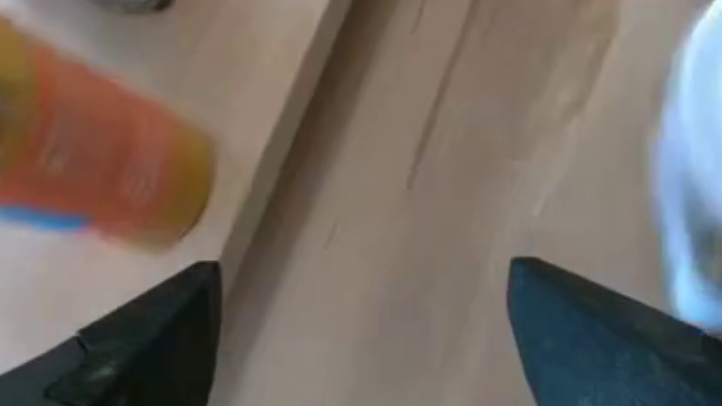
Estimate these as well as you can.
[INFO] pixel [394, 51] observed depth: 22.4 cm.
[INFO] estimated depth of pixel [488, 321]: 18.9 cm.
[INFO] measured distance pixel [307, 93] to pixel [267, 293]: 7.5 cm.
